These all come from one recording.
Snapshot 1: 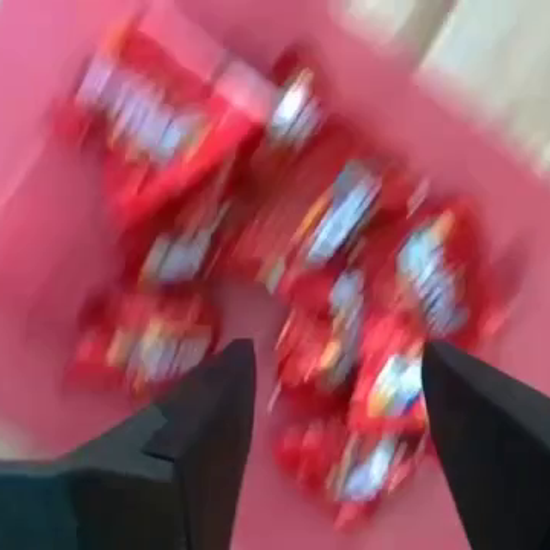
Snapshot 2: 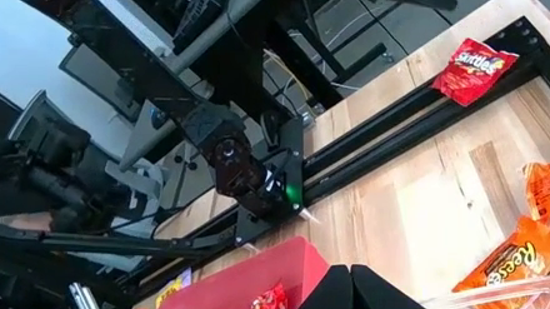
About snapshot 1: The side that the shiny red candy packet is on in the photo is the left.
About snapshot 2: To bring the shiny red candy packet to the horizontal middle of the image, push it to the left.
